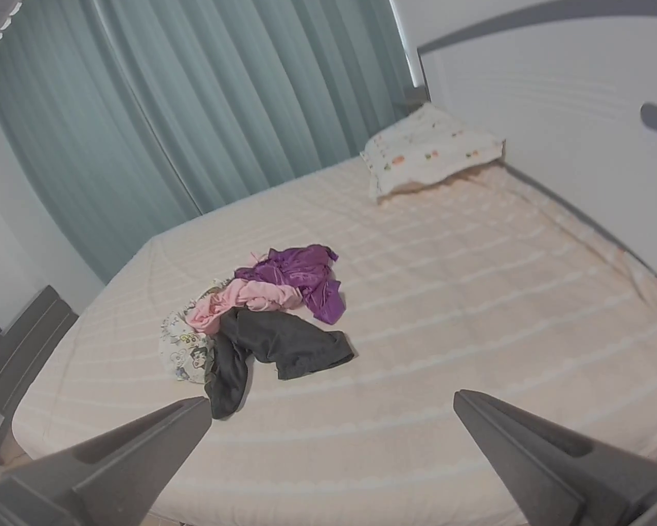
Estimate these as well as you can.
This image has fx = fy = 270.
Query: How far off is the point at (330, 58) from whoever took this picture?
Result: 135.5 cm
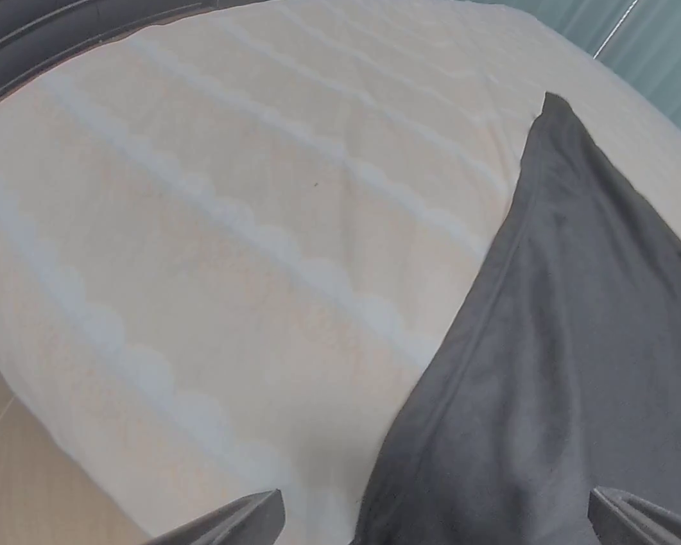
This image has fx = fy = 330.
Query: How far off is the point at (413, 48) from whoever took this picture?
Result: 35.2 cm
